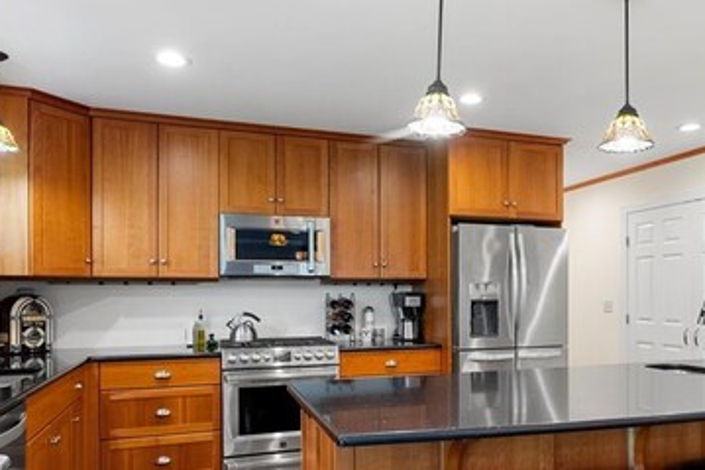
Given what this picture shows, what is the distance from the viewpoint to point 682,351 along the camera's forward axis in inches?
176

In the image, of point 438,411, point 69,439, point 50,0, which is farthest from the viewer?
point 69,439

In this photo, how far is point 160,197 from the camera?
13.2 ft

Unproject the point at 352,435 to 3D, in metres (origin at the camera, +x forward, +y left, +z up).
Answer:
(1.45, 0.00, -0.50)

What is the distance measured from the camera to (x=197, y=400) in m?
3.68

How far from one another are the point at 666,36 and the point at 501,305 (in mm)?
2013

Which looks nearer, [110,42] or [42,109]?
[110,42]

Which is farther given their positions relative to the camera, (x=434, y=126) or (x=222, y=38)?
(x=222, y=38)

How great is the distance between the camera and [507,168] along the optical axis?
4.26 metres

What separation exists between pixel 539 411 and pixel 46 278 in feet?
10.5

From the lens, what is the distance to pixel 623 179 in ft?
17.6

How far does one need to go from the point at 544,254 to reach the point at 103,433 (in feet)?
10.1

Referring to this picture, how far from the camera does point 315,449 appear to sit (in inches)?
81.0

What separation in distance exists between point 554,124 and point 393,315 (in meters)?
1.86

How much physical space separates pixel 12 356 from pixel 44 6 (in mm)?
2073

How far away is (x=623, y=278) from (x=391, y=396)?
13.2 feet

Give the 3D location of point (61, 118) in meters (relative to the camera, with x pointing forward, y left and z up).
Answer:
(3.82, 1.71, 0.67)

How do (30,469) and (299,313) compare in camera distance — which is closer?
(30,469)

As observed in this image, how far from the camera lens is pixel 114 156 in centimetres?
398

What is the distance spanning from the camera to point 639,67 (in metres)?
2.98

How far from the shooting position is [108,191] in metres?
3.95

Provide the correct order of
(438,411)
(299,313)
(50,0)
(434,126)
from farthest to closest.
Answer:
(299,313) → (50,0) → (434,126) → (438,411)

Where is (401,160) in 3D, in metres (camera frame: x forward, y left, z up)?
(4.46, -0.38, 0.54)
